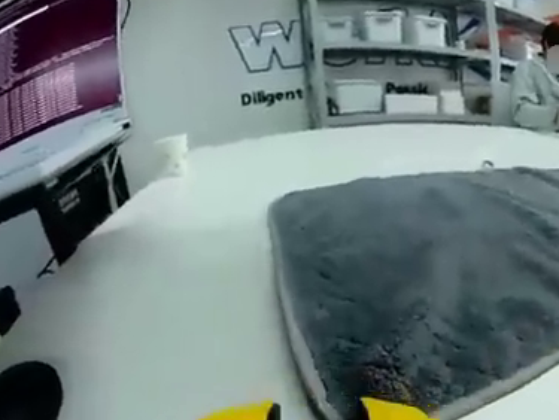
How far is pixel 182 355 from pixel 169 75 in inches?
109.48

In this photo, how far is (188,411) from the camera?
4.80 inches

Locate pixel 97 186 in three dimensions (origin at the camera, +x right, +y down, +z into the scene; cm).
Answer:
(-153.3, -25.1, 235.8)

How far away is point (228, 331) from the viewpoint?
17.4 cm

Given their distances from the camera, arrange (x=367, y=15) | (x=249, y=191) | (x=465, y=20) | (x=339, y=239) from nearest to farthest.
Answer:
(x=339, y=239), (x=249, y=191), (x=367, y=15), (x=465, y=20)

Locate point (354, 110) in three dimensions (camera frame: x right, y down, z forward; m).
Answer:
(0.564, -0.798, 2.374)

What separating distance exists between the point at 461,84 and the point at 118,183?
329.3 centimetres

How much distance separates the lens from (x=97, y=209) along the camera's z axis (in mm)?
2332

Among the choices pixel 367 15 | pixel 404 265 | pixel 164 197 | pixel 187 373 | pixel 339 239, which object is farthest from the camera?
pixel 367 15

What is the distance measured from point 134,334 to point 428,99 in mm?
2762

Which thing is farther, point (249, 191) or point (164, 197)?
point (164, 197)

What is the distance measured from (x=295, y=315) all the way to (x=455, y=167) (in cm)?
41.4

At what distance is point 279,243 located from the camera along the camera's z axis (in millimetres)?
258

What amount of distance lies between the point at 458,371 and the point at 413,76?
3.101 meters

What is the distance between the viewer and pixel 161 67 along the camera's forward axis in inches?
95.40

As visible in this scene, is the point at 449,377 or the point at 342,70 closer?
the point at 449,377

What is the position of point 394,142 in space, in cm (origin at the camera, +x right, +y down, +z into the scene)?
(27.1, -17.1, 72.0)

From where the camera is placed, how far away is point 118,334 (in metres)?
0.185

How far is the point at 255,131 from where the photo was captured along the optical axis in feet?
9.014

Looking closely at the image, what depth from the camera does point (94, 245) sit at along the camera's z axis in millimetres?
363

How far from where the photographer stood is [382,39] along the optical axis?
1962 millimetres

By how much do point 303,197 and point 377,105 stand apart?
7.542ft
